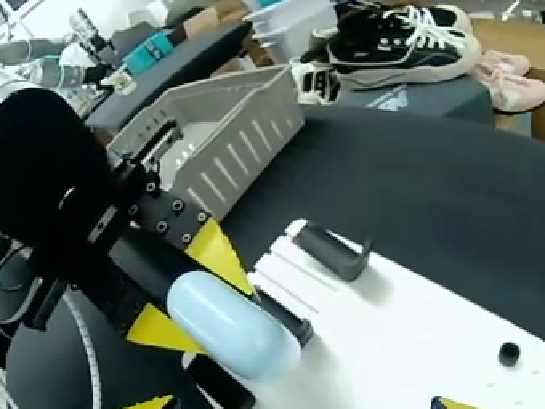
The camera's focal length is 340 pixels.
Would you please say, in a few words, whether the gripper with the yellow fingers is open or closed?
Partly open, around an object
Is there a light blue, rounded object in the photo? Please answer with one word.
Yes
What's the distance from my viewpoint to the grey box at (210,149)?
Around 13.0 in.
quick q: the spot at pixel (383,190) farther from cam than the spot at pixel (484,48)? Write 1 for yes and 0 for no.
0
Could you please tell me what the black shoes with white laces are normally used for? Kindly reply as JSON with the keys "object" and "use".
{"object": "black shoes with white laces", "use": "worn on the feet for walking and protection"}
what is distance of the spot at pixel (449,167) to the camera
Somewhere near 10.3 in.
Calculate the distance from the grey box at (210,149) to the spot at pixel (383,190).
It's about 6.6 in.
